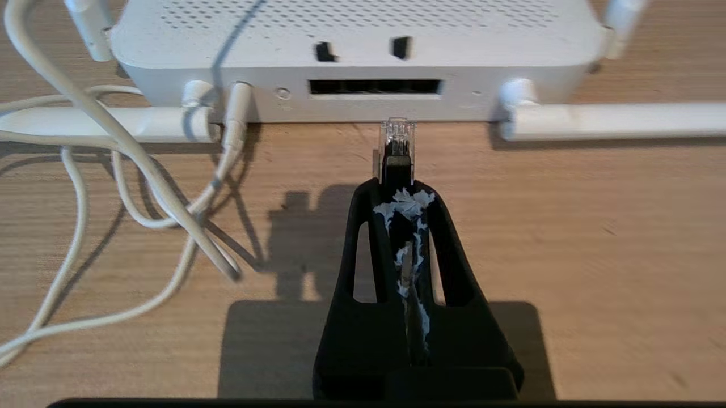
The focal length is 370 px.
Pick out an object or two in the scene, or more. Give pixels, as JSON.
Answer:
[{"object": "ethernet cable", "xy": [396, 138]}]

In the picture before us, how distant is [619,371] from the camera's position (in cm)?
12.4

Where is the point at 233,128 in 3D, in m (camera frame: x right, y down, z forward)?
(-0.050, -0.030, 0.141)

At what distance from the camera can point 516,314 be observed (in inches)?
5.22

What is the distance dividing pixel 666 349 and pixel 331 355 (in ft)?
0.414

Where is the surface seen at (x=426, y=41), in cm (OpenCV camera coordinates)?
(2.5, -6.6, 14.5)

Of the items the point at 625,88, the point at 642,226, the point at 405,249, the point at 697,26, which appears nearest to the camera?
the point at 405,249

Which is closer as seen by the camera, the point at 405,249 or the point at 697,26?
the point at 405,249

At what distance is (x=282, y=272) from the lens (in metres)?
0.140

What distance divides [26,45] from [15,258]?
0.115 metres

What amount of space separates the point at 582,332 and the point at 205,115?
0.522 ft

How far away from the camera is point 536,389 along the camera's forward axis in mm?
121

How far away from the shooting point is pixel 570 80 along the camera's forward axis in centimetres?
15.0

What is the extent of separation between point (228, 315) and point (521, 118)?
0.132 m

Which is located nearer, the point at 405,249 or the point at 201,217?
the point at 405,249

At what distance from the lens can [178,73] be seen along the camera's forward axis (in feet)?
0.471

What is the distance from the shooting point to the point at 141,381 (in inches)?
4.83

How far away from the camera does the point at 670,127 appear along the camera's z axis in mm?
146
